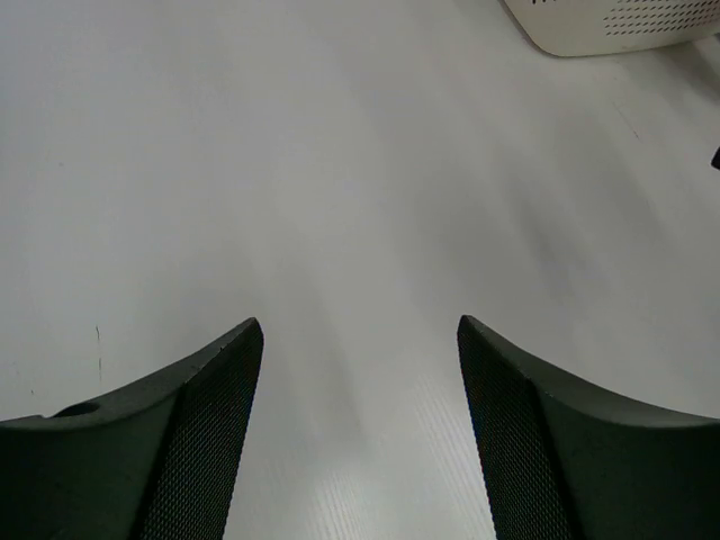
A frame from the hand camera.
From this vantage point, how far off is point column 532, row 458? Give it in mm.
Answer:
87 mm.
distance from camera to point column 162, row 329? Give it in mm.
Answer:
333 mm.
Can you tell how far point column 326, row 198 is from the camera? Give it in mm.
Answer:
395 mm.
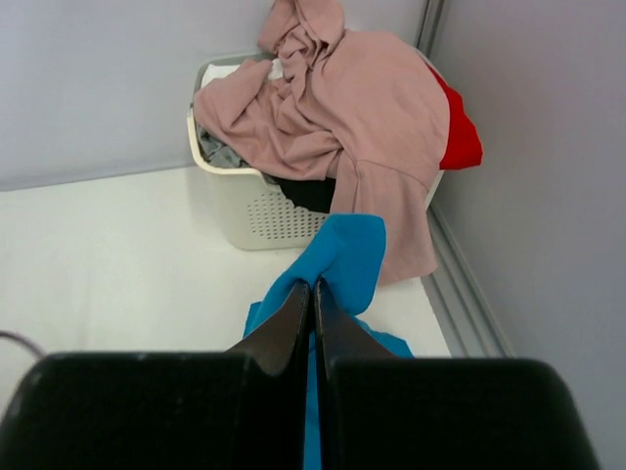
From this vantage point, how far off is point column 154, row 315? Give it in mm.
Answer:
547 mm.
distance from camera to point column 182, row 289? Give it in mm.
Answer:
572 mm.
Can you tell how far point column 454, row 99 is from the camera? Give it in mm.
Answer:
442 mm.
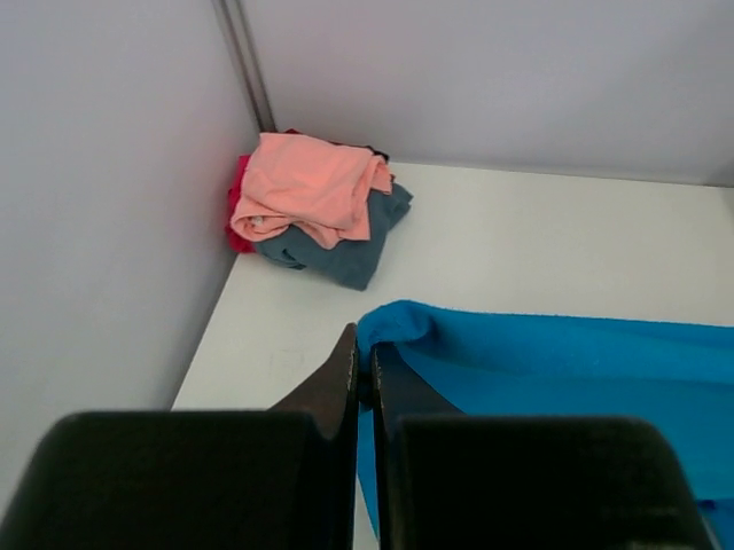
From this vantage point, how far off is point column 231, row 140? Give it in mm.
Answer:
686 mm.
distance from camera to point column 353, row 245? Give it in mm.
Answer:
619 mm.
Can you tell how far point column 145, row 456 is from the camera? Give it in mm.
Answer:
33 mm.
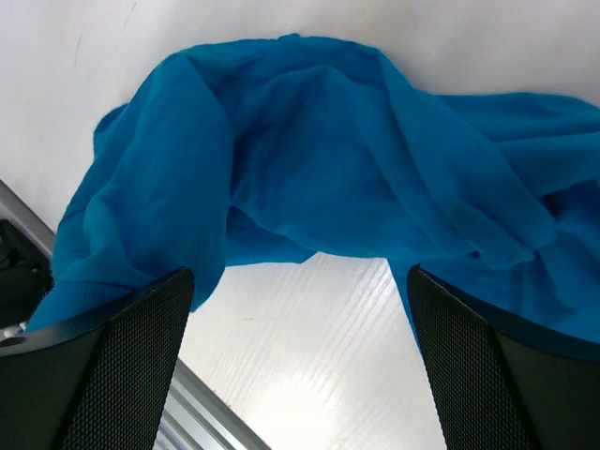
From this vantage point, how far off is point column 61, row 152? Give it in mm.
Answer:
372 mm.
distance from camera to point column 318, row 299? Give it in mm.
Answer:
261 mm.
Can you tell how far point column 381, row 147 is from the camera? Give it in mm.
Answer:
185 mm.
